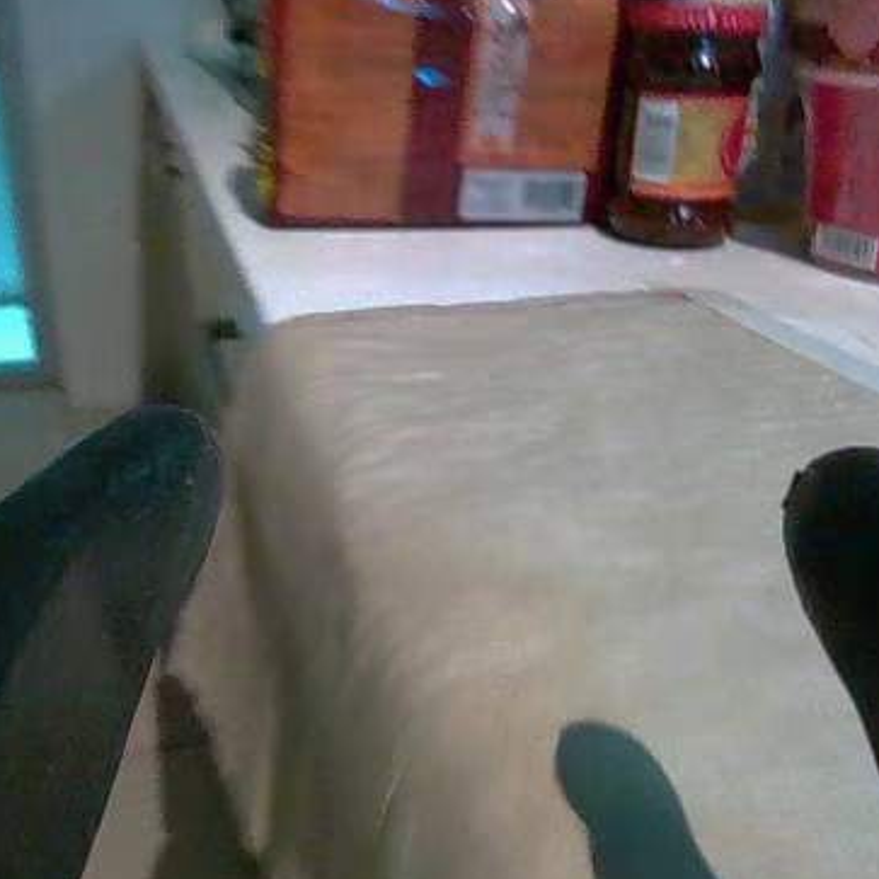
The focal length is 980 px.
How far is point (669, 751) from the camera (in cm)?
15.1
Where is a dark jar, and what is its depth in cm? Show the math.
Position in the image: (693, 61)
Opposite edges: (675, 246), (698, 3)
Apparent size = √((698 - 675)² + (246 - 3)²) = 244 px
Physical size ≈ 10.5 cm
Depth = focal length · physical size / apparent size = 980 · 10.5 / 244 = 42.2 cm
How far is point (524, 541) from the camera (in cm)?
20.8
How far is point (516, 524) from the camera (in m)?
0.21
